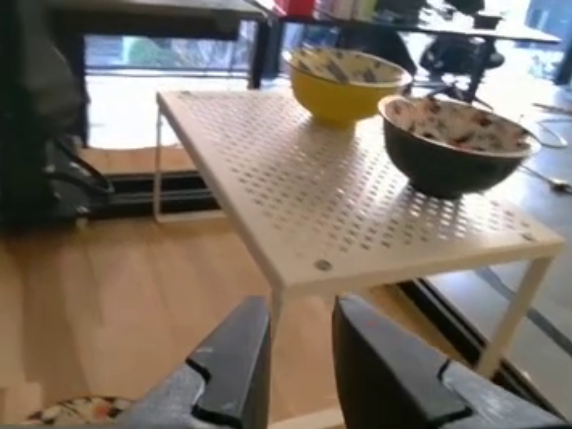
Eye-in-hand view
Could you estimate how far the spot at (x=535, y=370) is from the camera?
[1] 174 cm
[2] 490 cm
[3] 292 cm
Answer: [1]
Determine whether the spot at (x=29, y=55) is positioned farther from the camera than the spot at (x=493, y=166).
[1] Yes
[2] No
Answer: [1]
Determine the distance from the spot at (x=165, y=229) to the spot at (x=245, y=331).
[1] 31 cm
[2] 52 cm
[3] 89 cm
[4] 151 cm
Answer: [2]
